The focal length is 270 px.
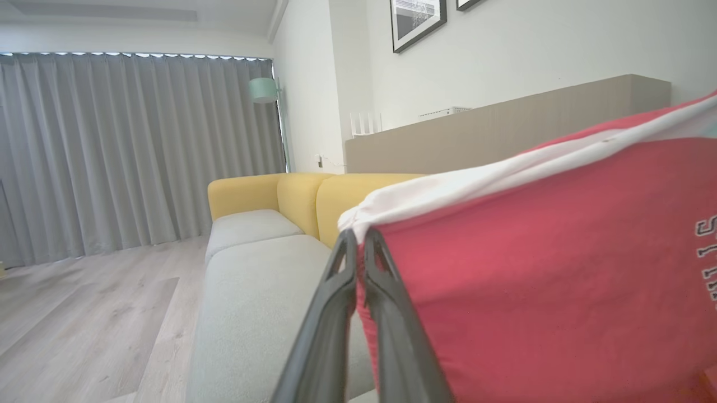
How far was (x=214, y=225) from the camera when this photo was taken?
2185mm

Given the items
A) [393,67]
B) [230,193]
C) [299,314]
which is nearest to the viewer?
[299,314]

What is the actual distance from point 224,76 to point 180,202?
161.7 cm

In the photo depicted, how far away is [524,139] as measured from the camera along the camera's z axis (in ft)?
2.508

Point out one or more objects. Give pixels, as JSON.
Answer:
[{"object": "white waistband", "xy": [504, 173]}]

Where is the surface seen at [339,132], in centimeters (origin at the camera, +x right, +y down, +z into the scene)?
(-13.6, -56.2, 191.1)

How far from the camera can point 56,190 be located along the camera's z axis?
2.677 metres

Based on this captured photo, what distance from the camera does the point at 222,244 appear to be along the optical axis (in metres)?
1.553

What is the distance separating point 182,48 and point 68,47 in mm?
1070

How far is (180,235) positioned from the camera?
3.267 metres

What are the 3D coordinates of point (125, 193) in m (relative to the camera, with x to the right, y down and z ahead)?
(-2.599, -0.216, 2.971)

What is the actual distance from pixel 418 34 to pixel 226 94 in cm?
275.7

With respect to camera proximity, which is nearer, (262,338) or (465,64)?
(262,338)

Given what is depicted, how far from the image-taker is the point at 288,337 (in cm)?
62.9

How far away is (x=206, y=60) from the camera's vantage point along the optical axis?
10.410 ft

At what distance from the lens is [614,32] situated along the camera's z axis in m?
0.729

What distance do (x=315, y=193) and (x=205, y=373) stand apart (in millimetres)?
1178

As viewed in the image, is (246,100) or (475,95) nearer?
(475,95)
